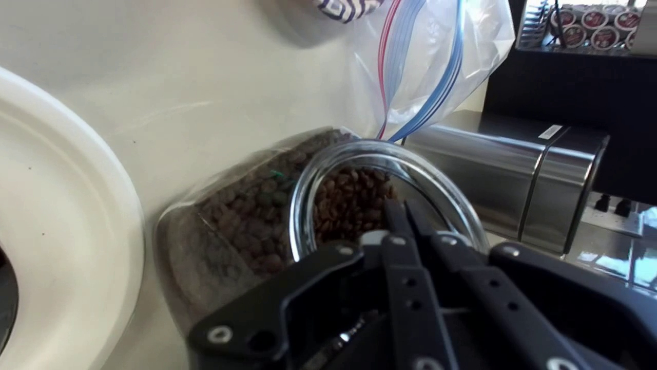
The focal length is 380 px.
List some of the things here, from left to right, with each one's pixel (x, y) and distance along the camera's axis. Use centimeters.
white plate: [72, 220], 20.7 cm
bag of coffee beans: [229, 236], 18.8 cm
clear plastic zip bag: [418, 61], 47.9 cm
coffee pod: [567, 17], 86.0 cm
coffee pod: [575, 35], 84.4 cm
coffee pod: [594, 19], 83.2 cm
coffee pod: [605, 38], 81.2 cm
coffee pod: [627, 21], 79.7 cm

